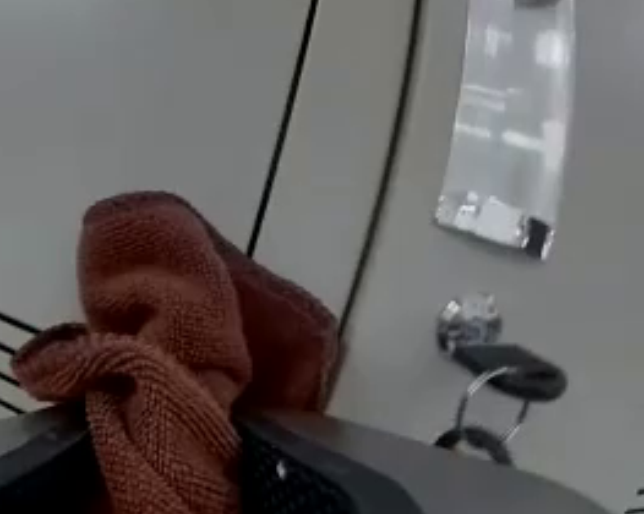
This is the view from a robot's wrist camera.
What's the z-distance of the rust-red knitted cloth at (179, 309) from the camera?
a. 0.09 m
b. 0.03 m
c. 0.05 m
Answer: a
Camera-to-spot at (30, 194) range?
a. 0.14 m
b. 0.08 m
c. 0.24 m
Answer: b
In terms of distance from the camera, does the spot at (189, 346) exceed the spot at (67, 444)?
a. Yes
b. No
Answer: a
